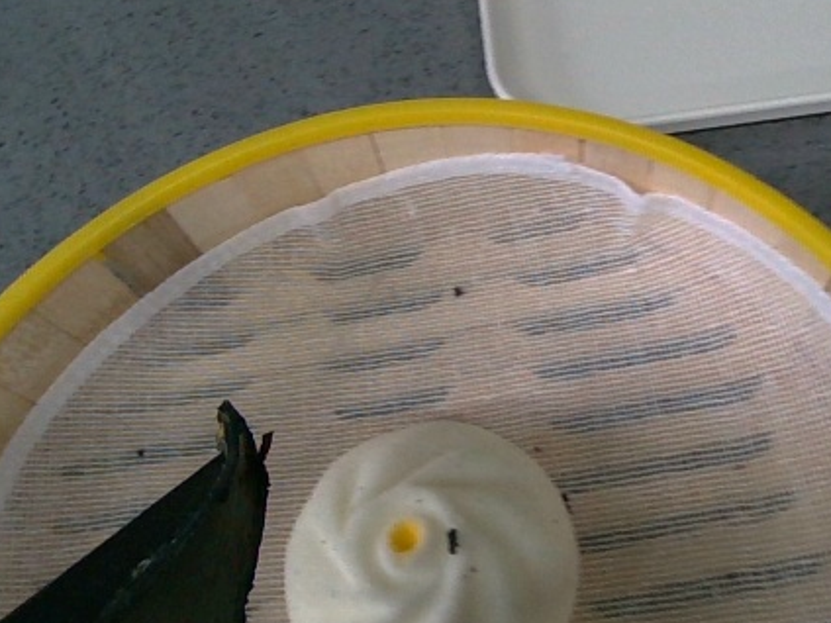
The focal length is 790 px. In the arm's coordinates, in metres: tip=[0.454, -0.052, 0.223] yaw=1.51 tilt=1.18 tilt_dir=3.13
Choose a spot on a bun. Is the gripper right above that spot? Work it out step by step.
Bun: pixel (432, 576)
Spot straight below the gripper: (584, 604)
Error right in the picture ≈ -0.026 m
Error up in the picture ≈ -0.001 m
Picture right, in the arm's axes = (cos(yaw), sin(yaw)) = (cos(1.51), sin(1.51)) = (0.061, 0.998)
Picture up, in the arm's axes = (-sin(yaw), cos(yaw)) = (-0.998, 0.061)
Move = error right × picture right + error up × picture up = -0.026 × (0.061, 0.998) + (-0.001) × (-0.998, 0.061) = (-0.001, -0.026) m
Target = tip + move = (0.454, -0.052) + (-0.001, -0.026) = (0.453, -0.078) m
Distance to move = √((-0.001)² + (-0.026)²) = 0.026 m
Lined up (within 0.02 m)? 0.026 ≥ 0.02, so no
